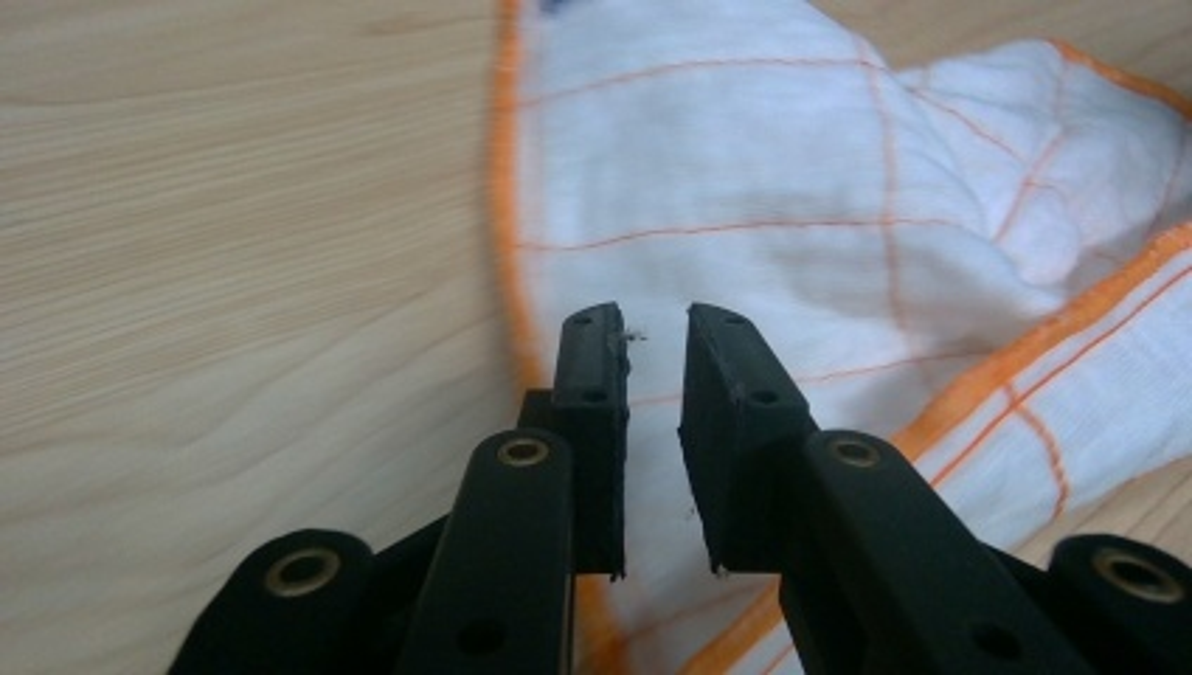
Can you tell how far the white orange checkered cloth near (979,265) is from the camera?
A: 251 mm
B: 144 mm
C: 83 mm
B
